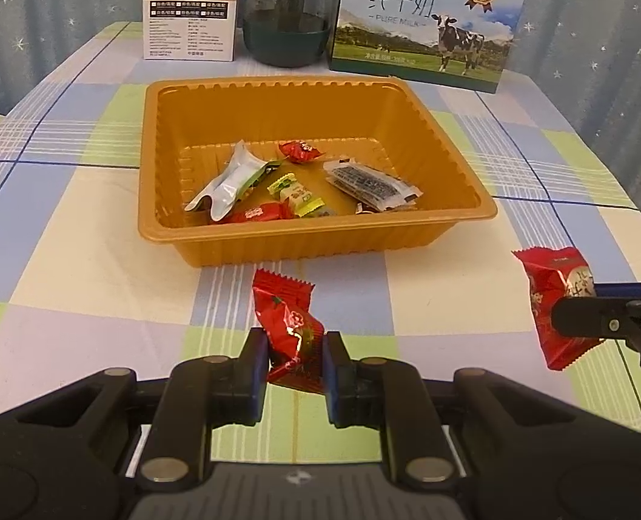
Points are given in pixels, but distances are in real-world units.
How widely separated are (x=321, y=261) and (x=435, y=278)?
0.319 feet

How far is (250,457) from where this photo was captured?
25.1 cm

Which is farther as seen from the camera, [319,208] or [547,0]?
[547,0]

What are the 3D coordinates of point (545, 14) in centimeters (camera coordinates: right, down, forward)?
(45.9, -48.0, 72.7)

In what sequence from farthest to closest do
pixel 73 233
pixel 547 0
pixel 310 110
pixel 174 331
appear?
1. pixel 547 0
2. pixel 310 110
3. pixel 73 233
4. pixel 174 331

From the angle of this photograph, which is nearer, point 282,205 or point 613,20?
point 282,205

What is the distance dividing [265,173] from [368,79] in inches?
6.24

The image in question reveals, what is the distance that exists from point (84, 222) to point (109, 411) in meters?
0.326

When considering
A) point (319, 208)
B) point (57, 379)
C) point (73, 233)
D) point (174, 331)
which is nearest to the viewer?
point (57, 379)

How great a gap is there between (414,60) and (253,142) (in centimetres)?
31.5

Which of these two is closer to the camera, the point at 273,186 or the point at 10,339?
the point at 10,339

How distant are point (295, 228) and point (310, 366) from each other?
160 millimetres

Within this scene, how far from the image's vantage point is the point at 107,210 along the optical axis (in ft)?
1.203

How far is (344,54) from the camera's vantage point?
600mm

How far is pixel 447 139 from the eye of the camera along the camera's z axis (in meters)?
0.402

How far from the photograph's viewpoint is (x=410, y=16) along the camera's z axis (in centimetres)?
56.1

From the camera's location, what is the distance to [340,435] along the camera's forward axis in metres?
0.269

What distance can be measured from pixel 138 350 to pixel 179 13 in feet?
1.558

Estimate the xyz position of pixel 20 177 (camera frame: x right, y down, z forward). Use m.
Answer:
(-0.299, -0.078, 0.375)

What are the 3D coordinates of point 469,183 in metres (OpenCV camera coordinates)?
(0.127, -0.064, 0.366)

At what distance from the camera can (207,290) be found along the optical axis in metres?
0.330

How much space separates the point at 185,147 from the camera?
16.99 inches

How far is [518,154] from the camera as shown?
1.756ft
